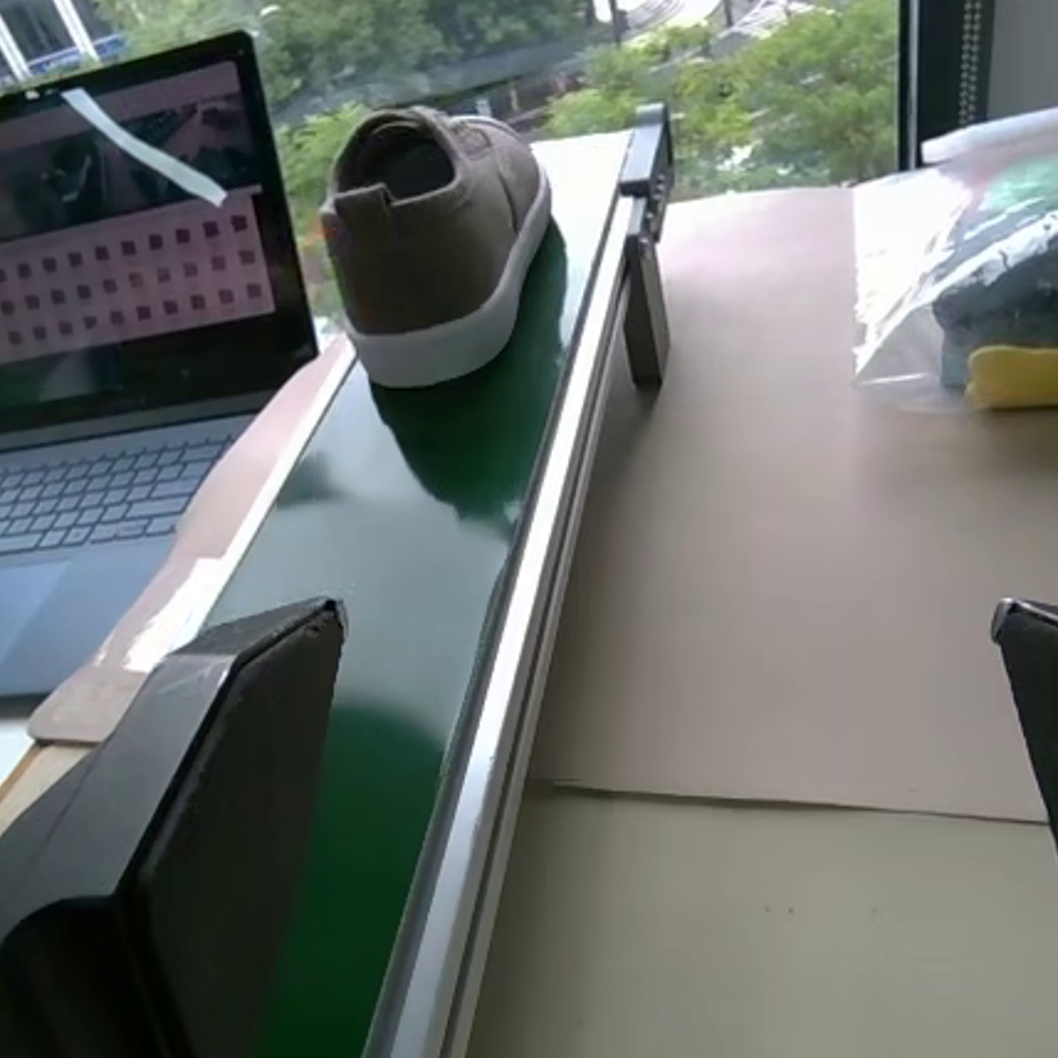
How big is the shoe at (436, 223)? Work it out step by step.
Actual span ≈ 8.8 cm
Endpoints: (436, 114), (436, 381)
Span in pixels = 381 - 114 = 267 px
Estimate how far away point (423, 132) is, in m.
0.32
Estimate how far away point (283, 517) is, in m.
0.28
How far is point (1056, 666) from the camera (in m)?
0.09
